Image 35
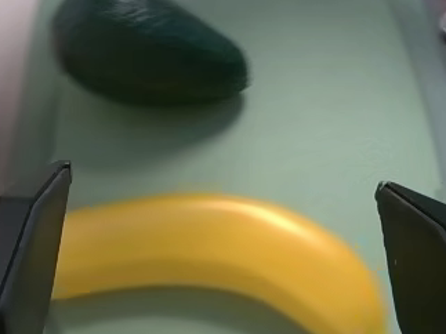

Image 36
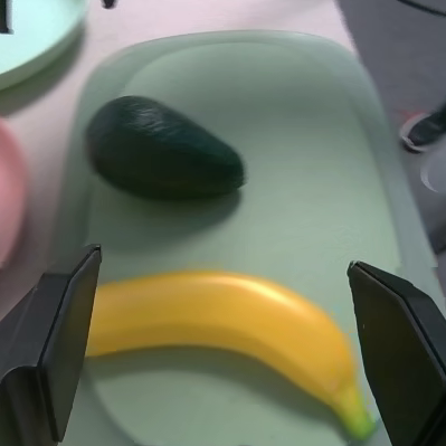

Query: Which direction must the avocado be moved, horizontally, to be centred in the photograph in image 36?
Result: right
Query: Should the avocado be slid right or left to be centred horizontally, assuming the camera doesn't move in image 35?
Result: right
